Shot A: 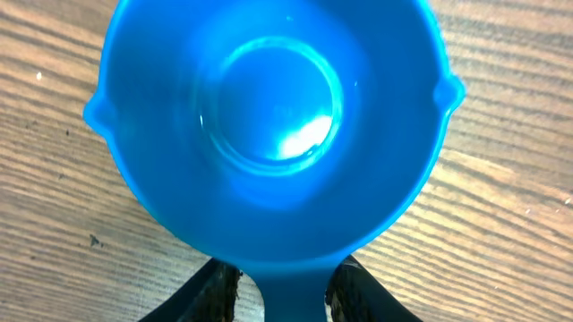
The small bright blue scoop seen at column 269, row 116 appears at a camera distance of 108 mm.
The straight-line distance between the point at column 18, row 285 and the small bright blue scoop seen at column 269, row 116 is 129 mm.
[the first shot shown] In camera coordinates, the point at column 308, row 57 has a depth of 106 mm.
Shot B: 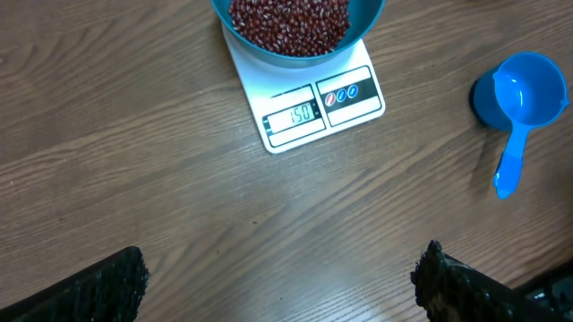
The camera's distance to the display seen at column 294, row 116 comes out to 336 mm.
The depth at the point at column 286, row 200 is 343 mm.
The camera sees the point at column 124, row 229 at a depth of 326 mm.
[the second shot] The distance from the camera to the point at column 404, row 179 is 357 mm.
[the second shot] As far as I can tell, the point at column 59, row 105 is 333 mm from the camera.
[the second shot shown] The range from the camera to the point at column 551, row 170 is 373 mm.
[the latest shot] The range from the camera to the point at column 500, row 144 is 371 mm.
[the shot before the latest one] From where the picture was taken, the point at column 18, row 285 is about 123 mm away.
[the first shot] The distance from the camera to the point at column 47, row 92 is 113 mm.
